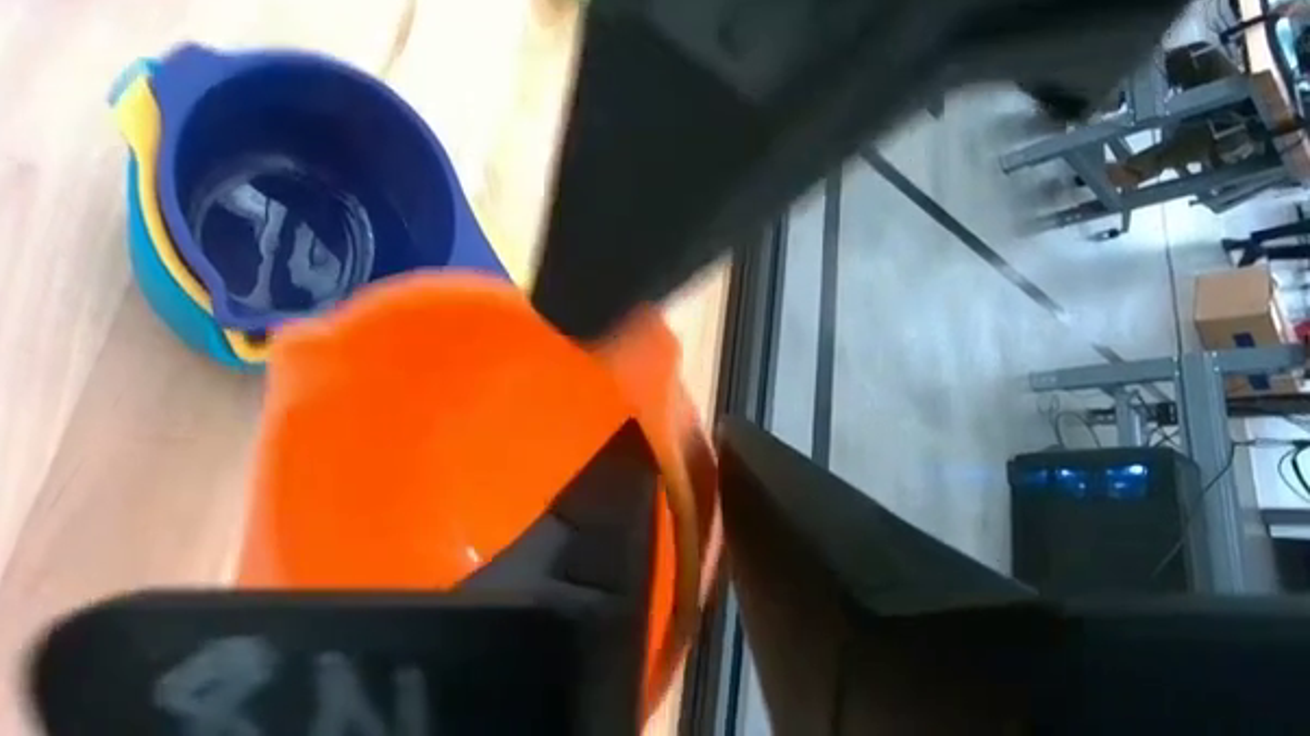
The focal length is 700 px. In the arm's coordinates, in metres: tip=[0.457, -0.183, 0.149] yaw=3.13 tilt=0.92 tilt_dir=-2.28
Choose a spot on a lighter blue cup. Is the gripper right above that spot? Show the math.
Lighter blue cup: pixel (159, 299)
Going straight down, the gripper lands at: (542, 480)
Gap right in the picture ≈ -0.059 m
Gap up in the picture ≈ 0.047 m
Picture right, in the arm's axes = (cos(yaw), sin(yaw)) = (cos(3.13), sin(3.13)) = (-1.000, 0.012)
Picture up, in the arm's axes = (-sin(yaw), cos(yaw)) = (-0.012, -1.000)
Move = gap right × picture right + gap up × picture up = -0.059 × (-1.000, 0.012) + 0.047 × (-0.012, -1.000) = (0.058, -0.048) m
New position = tip + move = (0.457, -0.183) + (0.058, -0.048) = (0.515, -0.231) m
Distance to move = √(0.058² + (-0.048)²) = 0.075 m
Lined up (within 0.02 m)? 0.075 ≥ 0.02, so no
